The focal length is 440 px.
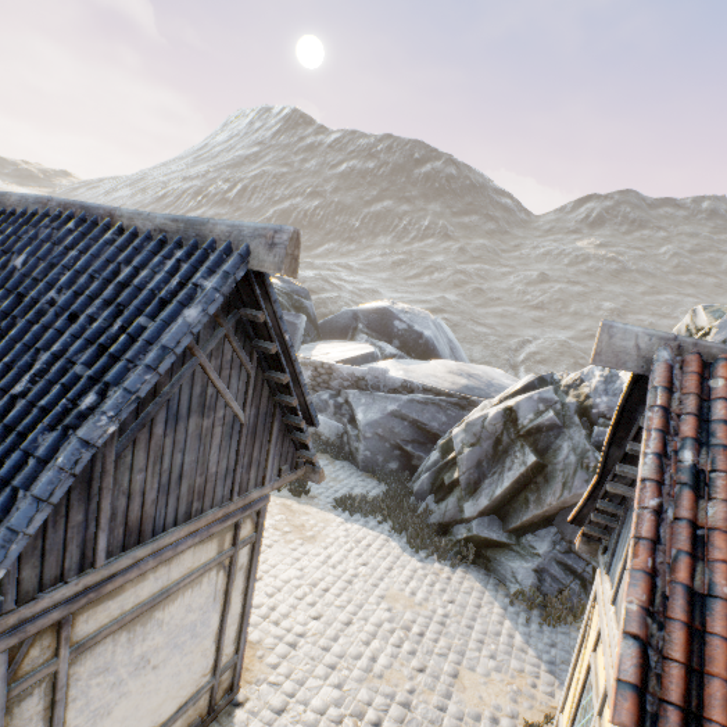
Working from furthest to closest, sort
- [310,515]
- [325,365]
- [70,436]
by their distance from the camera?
[325,365]
[310,515]
[70,436]

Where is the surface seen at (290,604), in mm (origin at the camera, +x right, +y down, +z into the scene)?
(-1308, 4416, 8133)

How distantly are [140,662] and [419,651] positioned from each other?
15.7 feet

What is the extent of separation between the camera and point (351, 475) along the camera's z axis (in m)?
14.4

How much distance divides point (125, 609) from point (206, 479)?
130 centimetres

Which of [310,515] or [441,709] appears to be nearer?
[441,709]

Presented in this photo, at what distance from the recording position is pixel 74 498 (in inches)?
137

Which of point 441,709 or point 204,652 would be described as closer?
point 204,652

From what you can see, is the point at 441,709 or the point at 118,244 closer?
the point at 118,244

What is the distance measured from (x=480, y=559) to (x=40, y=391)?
9832 millimetres

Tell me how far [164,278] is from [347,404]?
41.9 ft

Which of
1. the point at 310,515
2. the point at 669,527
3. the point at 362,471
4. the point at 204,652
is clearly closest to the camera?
the point at 669,527

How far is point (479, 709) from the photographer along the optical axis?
6.49 meters

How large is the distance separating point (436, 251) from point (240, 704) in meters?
78.1

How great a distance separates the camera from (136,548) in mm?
4090

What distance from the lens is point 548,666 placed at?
752 centimetres

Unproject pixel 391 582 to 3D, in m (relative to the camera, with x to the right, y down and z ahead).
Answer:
(0.62, 4.60, 9.22)

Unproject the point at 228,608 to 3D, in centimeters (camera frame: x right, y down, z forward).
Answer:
(-166, 304, 555)

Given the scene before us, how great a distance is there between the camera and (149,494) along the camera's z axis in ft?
13.5

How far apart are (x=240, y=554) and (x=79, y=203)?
4.33 meters

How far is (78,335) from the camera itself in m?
3.72

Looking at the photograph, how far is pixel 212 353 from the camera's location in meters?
4.44

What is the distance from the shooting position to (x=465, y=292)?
61.3 metres
